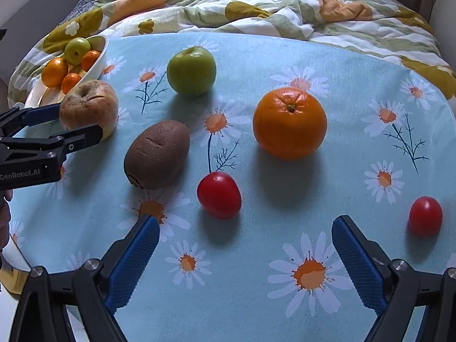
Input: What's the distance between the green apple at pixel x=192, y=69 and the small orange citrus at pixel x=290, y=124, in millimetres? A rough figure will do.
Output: 108
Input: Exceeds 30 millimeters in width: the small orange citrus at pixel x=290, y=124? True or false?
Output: True.
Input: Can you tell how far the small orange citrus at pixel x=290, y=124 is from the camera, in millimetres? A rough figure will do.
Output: 150
